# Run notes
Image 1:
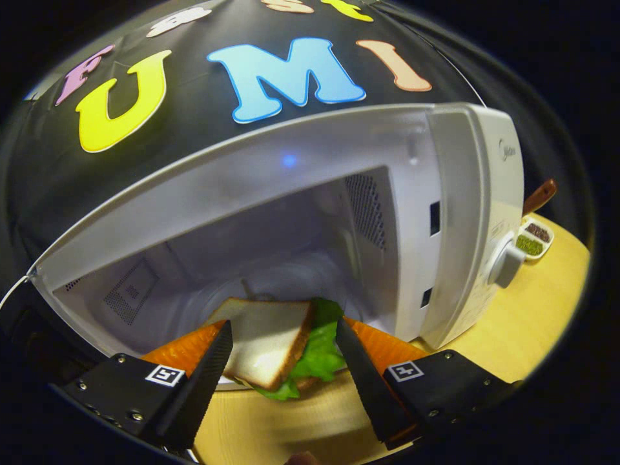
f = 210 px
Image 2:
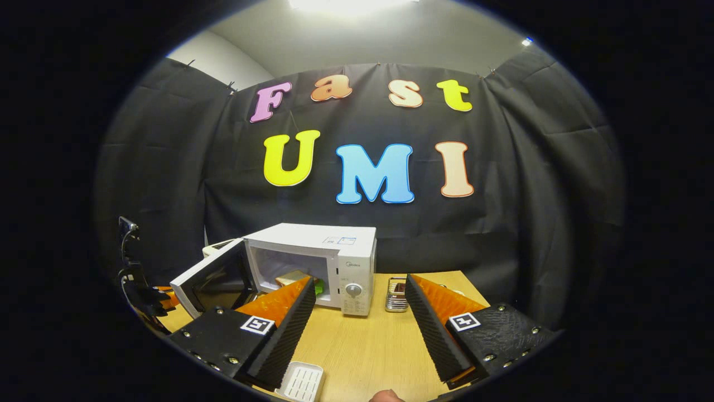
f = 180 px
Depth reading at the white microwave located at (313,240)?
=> About 50.2 centimetres.
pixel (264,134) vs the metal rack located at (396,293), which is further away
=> That's pixel (264,134).
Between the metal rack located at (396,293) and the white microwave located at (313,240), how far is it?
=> Somewhere around 30.0 centimetres.
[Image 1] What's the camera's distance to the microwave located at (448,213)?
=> About 10.2 centimetres from the camera.
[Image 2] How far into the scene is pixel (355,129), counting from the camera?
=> Approximately 79.7 centimetres.
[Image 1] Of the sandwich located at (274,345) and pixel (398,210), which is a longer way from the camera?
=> It's the sandwich located at (274,345).
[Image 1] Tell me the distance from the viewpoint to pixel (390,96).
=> Depth: 41.4 centimetres.
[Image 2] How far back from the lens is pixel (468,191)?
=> Somewhere near 71.6 centimetres.
